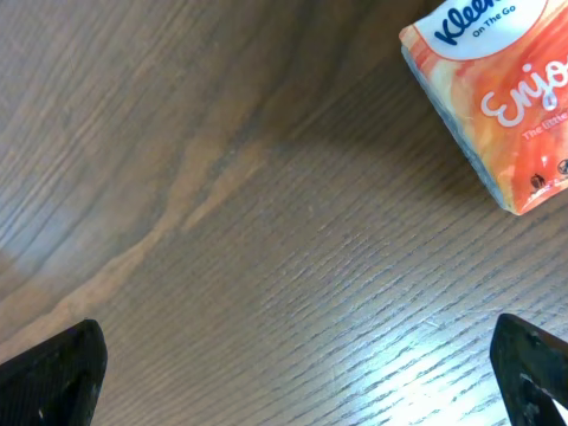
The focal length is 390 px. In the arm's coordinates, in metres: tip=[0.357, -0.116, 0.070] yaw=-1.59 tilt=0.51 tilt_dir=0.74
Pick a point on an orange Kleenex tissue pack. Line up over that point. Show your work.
Orange Kleenex tissue pack: pixel (540, 72)
Spot straight below the gripper: (358, 278)
Error right in the image ≈ 0.061 m
Error up in the image ≈ 0.074 m
Image right, in the arm's axes = (cos(yaw), sin(yaw)) = (cos(-1.59), sin(-1.59)) = (-0.019, -1.000)
Image up, in the arm's axes = (-sin(yaw), cos(yaw)) = (1.000, -0.019)
Move = error right × image right + error up × image up = 0.061 × (-0.019, -1.000) + 0.074 × (1.000, -0.019) = (0.073, -0.062) m
Target = tip + move = (0.357, -0.116) + (0.073, -0.062) = (0.430, -0.178) m
Length of the move = √(0.073² + (-0.062)²) = 0.096 m
Lined up to begin with (within 0.02 m)? 0.096 ≥ 0.02, so no
